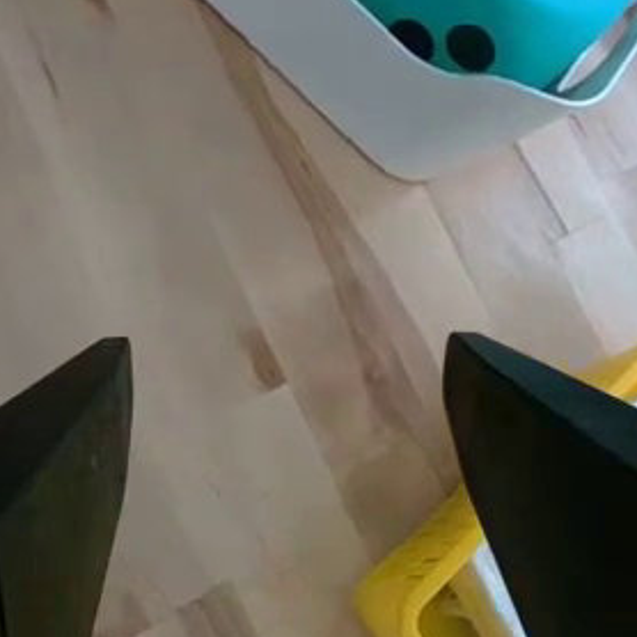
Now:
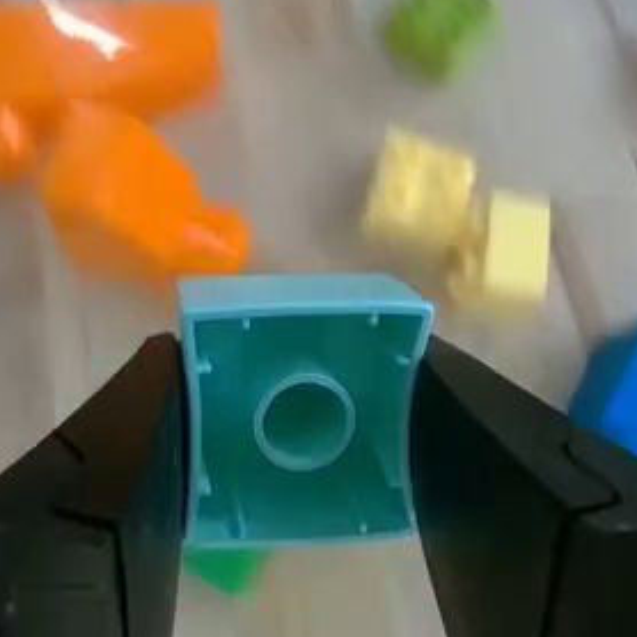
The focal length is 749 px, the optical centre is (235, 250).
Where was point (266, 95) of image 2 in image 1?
out of view
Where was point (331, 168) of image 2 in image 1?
out of view
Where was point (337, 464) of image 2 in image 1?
moved
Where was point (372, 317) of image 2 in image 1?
moved
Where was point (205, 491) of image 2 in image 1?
moved
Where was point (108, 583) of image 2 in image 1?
on the gripper
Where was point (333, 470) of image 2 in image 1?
moved
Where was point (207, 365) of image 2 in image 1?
moved
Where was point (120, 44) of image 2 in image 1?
out of view
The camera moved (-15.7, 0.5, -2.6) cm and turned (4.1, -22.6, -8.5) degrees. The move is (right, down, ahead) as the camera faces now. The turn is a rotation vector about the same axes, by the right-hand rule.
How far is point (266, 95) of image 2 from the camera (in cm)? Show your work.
Match in image 1: out of view, so can't triangulate
Estimated depth ~ 28.4 cm
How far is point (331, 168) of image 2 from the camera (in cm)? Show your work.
Match in image 1: out of view, so can't triangulate
Estimated depth ~ 27.4 cm
